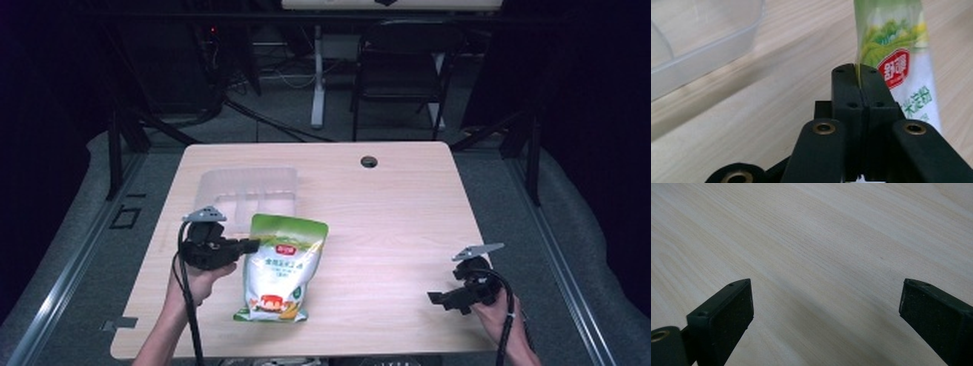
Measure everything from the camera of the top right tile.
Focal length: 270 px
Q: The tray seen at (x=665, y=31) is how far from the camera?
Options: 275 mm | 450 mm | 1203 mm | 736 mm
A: 275 mm
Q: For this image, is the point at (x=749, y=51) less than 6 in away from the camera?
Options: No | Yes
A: No
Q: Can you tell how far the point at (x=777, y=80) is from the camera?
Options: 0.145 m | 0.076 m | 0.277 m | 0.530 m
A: 0.277 m
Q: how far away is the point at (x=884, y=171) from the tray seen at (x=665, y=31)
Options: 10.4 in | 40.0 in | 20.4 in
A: 10.4 in
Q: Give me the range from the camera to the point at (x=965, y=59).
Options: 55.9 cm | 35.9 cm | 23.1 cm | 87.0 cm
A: 35.9 cm
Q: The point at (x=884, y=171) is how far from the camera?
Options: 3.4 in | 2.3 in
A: 3.4 in
